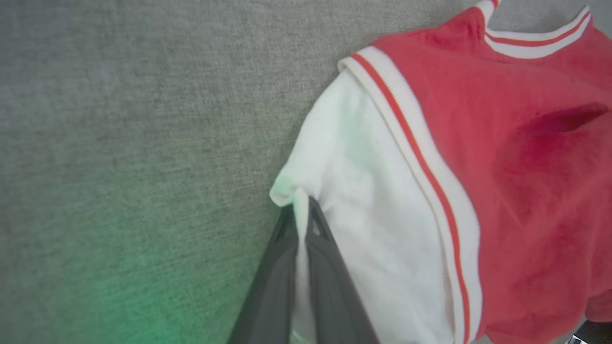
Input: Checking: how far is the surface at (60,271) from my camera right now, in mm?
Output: 65 mm
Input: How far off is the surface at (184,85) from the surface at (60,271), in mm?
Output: 68 mm
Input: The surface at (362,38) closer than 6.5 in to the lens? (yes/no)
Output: yes
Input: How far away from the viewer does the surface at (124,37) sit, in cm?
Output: 7.0 cm
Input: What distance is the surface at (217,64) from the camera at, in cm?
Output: 8.1 cm
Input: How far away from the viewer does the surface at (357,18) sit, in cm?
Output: 10.3 cm
